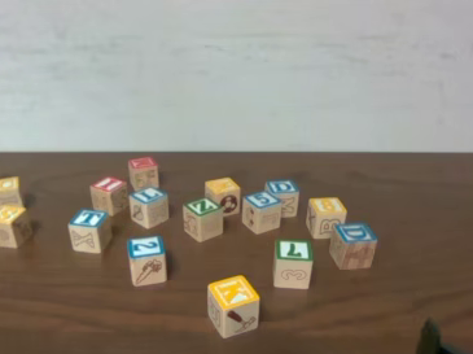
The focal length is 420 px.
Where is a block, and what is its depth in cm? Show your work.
Location: (232, 293)
Edges: (225, 278), (242, 332)
Apparent size = sqrt((242 - 225)**2 + (332 - 278)**2) = 57 px
Real size ~ 4.1 cm
Depth = focal length * real size / apparent size = 420 * 4.1 / 57 = 30.2 cm
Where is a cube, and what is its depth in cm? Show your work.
Location: (353, 247)
Edges: (329, 246), (375, 246)
Apparent size = 375 - 329 = 46 px
Real size ~ 3.9 cm
Depth = focal length * real size / apparent size = 420 * 3.9 / 46 = 35.6 cm
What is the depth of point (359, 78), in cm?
55.6
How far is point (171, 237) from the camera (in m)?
0.428
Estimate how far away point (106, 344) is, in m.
0.312
